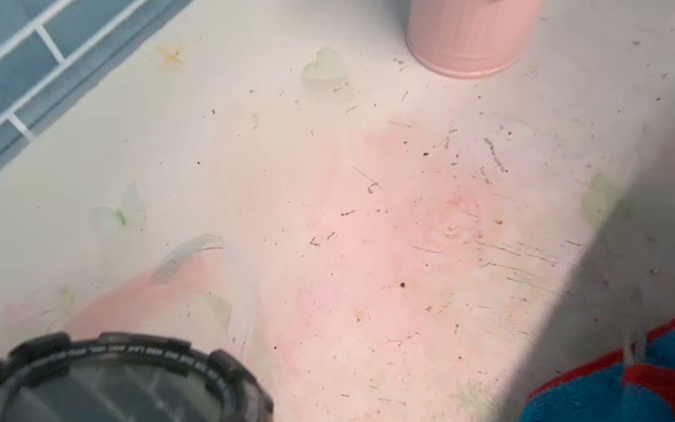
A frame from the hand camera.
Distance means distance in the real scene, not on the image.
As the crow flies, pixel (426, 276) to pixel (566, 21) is 23.4 cm.
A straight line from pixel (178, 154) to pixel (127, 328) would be 13.4 cm long.
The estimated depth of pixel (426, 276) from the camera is 28.9 cm.
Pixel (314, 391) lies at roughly 25.6 cm from the camera.
